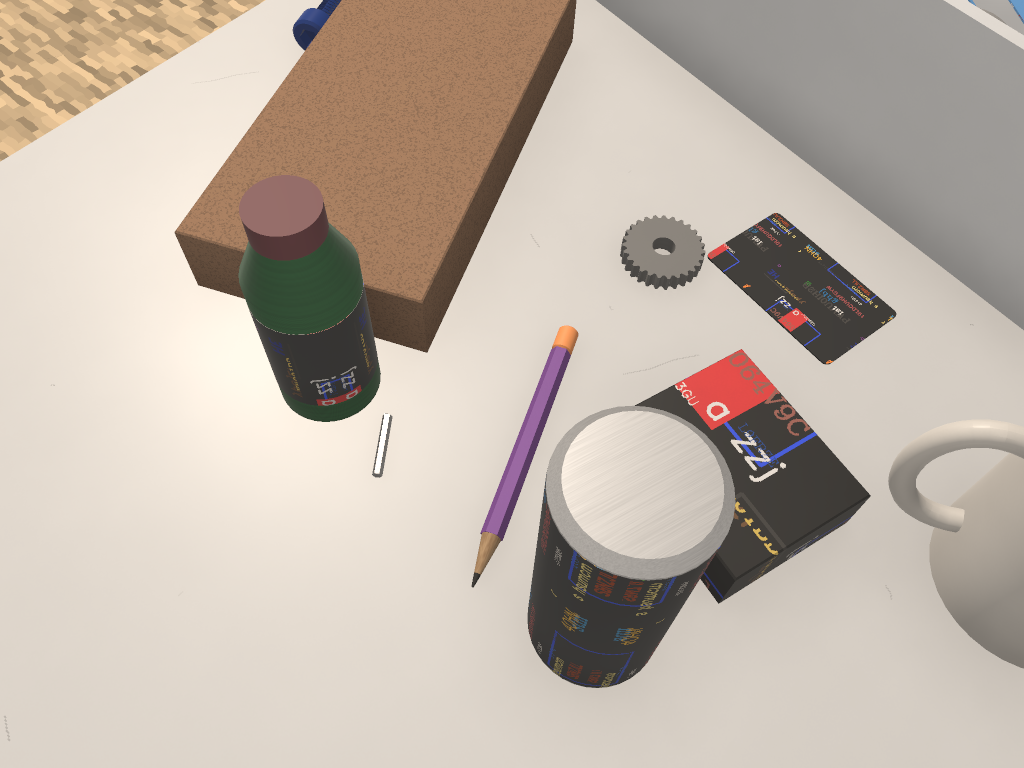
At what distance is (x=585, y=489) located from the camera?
23.7 centimetres

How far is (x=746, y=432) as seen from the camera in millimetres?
367

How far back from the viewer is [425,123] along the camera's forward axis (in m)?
0.445

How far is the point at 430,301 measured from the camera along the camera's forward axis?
15.66 inches

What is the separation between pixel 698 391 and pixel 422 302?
5.04 inches

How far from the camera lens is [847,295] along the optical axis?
1.458 ft

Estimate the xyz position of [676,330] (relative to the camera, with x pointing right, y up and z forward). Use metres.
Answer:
(0.082, 0.027, 0.431)

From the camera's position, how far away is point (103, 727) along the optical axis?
0.327m

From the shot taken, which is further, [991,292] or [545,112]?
[545,112]

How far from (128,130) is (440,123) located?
19.0 centimetres

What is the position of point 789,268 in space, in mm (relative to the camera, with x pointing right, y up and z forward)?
(145, 61, 453)

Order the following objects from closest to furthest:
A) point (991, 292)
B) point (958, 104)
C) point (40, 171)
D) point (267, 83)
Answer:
1. point (958, 104)
2. point (991, 292)
3. point (40, 171)
4. point (267, 83)

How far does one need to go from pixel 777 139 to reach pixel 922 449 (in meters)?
0.251

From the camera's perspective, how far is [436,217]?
0.411 metres

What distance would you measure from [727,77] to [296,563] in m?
0.368

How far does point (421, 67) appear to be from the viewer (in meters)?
0.468
